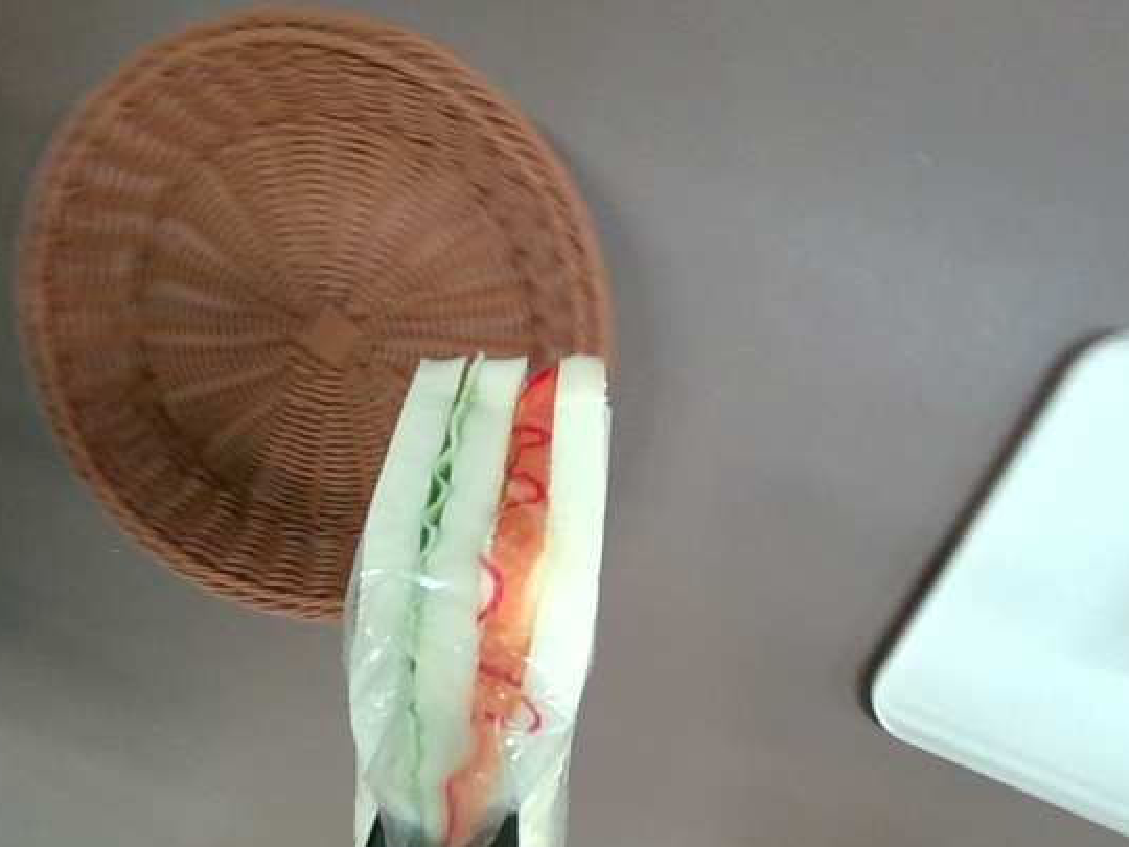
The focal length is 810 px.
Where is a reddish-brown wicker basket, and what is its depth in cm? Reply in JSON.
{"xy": [295, 203], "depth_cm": 41.4}
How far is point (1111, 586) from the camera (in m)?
0.47
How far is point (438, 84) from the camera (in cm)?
35.2
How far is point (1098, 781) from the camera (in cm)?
51.6
